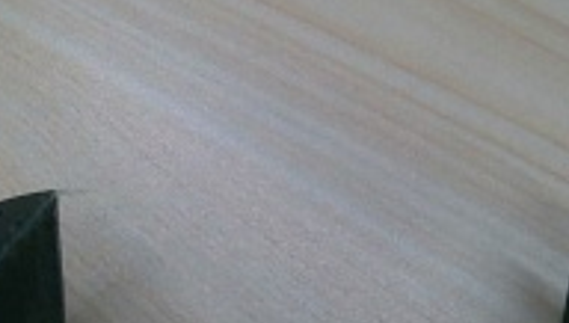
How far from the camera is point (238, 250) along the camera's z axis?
108 millimetres

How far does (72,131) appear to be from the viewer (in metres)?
0.119

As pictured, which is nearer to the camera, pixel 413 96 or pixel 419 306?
pixel 419 306

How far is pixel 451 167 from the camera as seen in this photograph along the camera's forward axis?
119 mm

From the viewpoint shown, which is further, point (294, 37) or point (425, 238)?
point (294, 37)

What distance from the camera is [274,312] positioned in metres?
0.103

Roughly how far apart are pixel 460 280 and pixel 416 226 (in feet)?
0.038

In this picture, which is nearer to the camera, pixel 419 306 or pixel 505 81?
pixel 419 306

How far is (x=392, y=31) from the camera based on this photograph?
0.135 metres

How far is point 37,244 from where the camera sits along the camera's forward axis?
0.256 feet

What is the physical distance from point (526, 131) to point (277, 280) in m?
0.056

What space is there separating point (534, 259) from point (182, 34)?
7.9cm

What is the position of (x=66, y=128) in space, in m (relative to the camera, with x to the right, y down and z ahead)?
(-0.041, -0.006, 0.119)

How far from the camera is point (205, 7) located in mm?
136

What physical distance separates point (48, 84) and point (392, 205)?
6.9 centimetres

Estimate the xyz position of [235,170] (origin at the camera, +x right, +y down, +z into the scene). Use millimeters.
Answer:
(-9, 2, 116)

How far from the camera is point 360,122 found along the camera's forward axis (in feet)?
0.402

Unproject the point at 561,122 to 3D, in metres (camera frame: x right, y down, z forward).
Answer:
(0.052, -0.007, 0.125)

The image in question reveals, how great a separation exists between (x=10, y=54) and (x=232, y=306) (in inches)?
2.72

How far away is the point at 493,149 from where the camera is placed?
0.121m

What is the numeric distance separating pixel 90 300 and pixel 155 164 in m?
0.027
